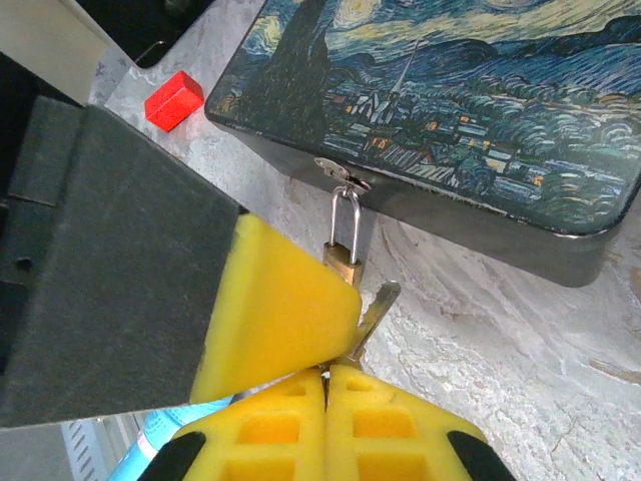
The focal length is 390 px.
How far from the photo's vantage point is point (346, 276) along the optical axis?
24.1 centimetres

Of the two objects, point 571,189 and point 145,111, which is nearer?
point 571,189

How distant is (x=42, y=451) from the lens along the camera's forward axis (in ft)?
1.220

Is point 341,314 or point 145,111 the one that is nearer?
point 341,314

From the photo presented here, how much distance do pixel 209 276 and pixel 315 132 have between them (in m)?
0.150

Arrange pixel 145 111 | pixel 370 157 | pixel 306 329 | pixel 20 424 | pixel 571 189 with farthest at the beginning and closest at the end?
pixel 145 111
pixel 370 157
pixel 571 189
pixel 306 329
pixel 20 424

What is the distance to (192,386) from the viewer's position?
6.7 centimetres

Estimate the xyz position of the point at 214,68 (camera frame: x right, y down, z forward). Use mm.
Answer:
(-120, -193, 437)

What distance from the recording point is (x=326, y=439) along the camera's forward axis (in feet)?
0.202

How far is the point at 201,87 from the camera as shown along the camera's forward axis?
1.426 ft

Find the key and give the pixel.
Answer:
(378, 306)

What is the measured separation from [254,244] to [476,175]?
0.111 meters

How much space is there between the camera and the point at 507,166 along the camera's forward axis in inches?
5.73

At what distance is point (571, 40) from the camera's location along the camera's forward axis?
0.487 ft

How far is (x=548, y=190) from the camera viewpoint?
5.33 inches

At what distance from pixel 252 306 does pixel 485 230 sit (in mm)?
133

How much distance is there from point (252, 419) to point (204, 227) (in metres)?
0.036

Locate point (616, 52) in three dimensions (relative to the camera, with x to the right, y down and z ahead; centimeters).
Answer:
(10.5, -6.7, 13.9)

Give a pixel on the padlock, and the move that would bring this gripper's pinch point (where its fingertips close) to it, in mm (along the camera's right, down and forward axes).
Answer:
[343, 265], offset (12, -21, 146)
